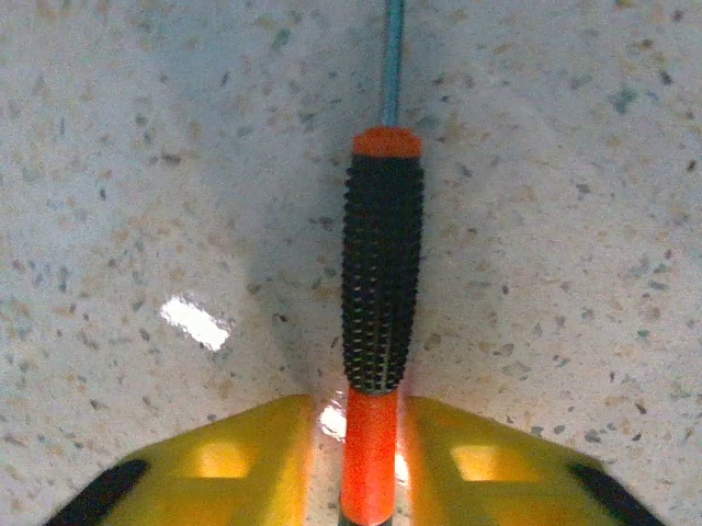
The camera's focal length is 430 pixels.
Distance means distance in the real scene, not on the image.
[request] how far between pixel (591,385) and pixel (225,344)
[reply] around 0.077 meters
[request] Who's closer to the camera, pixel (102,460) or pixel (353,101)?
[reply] pixel (353,101)
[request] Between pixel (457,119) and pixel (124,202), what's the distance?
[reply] around 0.063 meters
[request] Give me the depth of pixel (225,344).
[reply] around 0.090 meters
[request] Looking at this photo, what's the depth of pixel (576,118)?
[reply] around 0.071 meters
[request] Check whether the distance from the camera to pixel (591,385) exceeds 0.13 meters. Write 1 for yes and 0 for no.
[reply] 0
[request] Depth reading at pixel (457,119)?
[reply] around 0.072 meters
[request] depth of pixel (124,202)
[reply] around 0.081 meters
